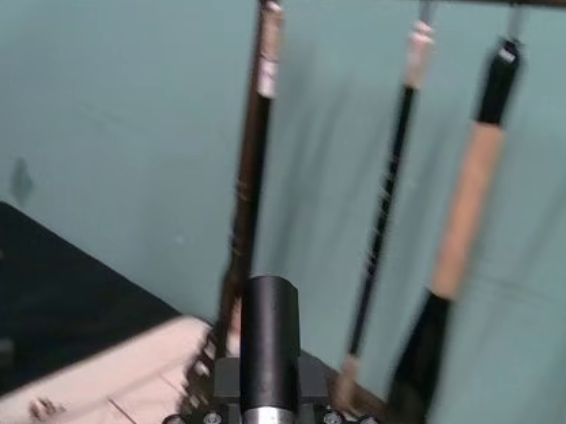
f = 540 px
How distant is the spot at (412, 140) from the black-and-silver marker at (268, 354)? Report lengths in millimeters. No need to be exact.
My estimate is 264 millimetres.
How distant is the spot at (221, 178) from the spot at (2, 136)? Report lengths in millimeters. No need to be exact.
My estimate is 408 millimetres.
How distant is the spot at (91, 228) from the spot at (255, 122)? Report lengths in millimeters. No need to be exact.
My estimate is 407 millimetres.
